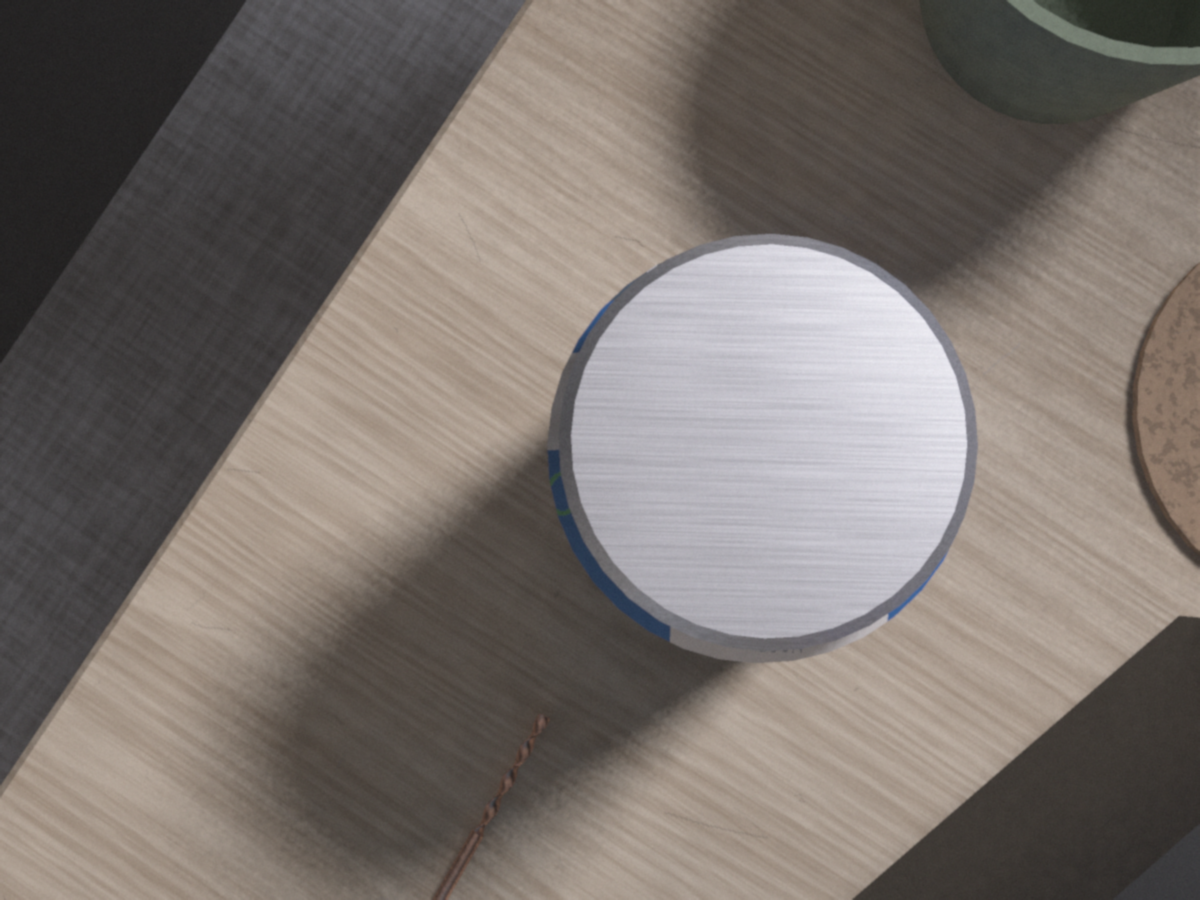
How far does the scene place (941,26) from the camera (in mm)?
372

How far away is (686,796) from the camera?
1.280ft

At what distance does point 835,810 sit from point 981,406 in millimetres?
97

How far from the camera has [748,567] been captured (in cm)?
25.8

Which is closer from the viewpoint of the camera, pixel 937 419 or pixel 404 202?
pixel 937 419

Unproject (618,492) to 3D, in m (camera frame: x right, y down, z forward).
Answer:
(0.003, 0.006, 0.259)

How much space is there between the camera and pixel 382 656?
394 mm

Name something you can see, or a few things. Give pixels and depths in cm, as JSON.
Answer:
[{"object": "jar", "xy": [762, 448], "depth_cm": 25.9}]

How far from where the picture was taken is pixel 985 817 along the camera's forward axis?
364mm

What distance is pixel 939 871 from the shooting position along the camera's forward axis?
354 millimetres

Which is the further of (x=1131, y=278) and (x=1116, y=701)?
(x=1131, y=278)

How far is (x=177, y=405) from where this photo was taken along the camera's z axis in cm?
119.1

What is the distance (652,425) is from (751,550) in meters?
0.024

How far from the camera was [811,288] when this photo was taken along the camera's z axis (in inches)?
10.24

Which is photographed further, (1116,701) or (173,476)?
(173,476)

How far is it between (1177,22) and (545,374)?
164mm

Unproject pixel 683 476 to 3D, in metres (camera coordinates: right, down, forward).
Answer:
(0.012, 0.004, 0.259)

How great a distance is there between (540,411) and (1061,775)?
0.138 metres
